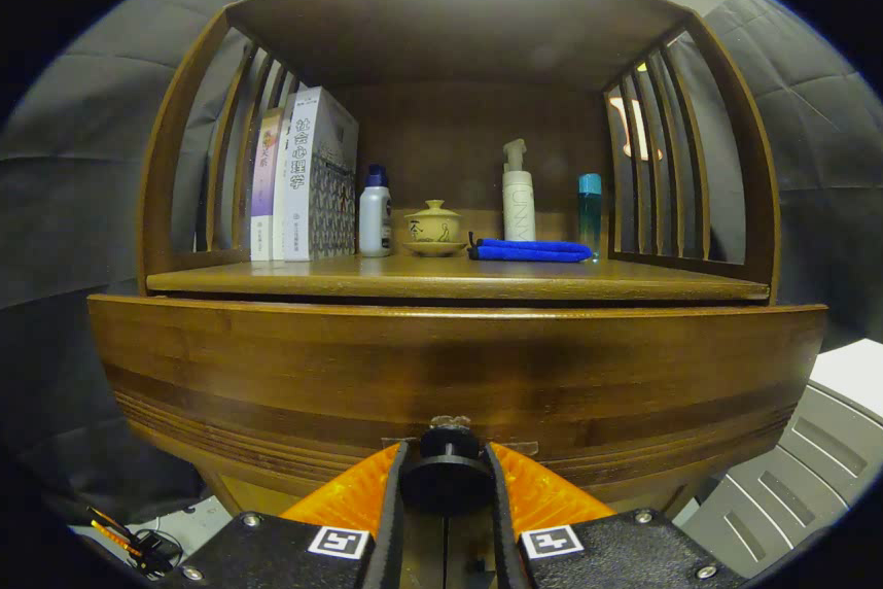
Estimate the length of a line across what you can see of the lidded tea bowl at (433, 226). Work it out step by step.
Physical span ≈ 6.8 cm
Edges: (407, 228), (460, 228)
Span in the image = 460 − 407 = 53 px
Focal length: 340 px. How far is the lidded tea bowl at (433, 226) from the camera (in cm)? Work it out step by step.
Distance = focal length × physical span ÷ span in the image = 340 × 6.8 ÷ 53 = 43.6 cm
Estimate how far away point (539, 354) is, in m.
0.150
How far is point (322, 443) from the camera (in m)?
0.166
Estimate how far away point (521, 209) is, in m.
0.435
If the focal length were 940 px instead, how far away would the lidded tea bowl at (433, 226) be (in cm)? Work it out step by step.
Distance = focal length × physical span ÷ span in the image = 940 × 6.8 ÷ 53 = 120.6 cm
